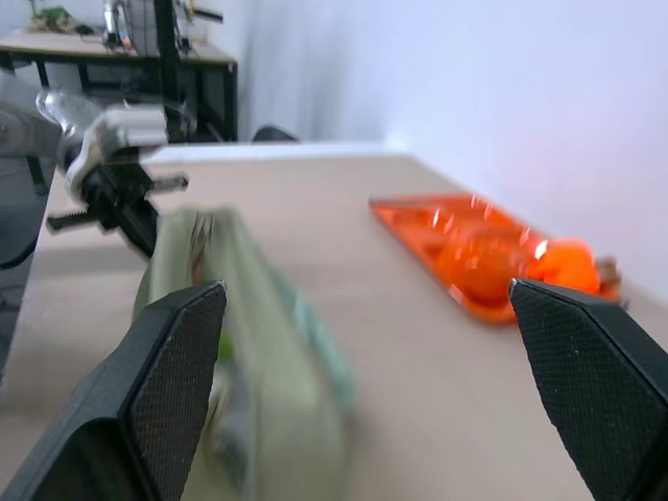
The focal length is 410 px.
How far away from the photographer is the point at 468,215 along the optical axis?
73.2 centimetres

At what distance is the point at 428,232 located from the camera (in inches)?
25.27

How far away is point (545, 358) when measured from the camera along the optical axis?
88 millimetres

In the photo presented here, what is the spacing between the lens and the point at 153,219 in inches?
13.78

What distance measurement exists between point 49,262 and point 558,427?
0.554 metres

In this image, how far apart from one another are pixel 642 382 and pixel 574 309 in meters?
0.018

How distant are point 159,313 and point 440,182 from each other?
86.8 cm

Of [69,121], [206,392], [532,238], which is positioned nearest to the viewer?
[206,392]

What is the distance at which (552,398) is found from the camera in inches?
3.36

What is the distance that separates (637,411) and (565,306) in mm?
23

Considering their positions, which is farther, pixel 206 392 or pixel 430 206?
pixel 430 206

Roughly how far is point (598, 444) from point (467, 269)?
1.482 feet

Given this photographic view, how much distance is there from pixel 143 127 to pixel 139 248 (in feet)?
0.322

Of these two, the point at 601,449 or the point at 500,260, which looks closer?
the point at 601,449

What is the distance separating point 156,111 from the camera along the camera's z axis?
1.082ft

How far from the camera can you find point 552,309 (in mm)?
84

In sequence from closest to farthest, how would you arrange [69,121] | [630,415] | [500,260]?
[630,415] < [69,121] < [500,260]

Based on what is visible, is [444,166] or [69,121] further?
[444,166]

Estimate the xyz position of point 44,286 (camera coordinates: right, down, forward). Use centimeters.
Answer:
(-31.2, 4.0, 44.9)

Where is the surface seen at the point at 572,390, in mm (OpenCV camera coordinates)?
(46, 27, 78)

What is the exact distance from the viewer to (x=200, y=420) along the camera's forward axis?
0.273 ft

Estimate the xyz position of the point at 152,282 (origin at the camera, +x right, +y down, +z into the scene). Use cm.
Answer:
(-11.3, 2.1, 26.4)

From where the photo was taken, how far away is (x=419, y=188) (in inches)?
32.96
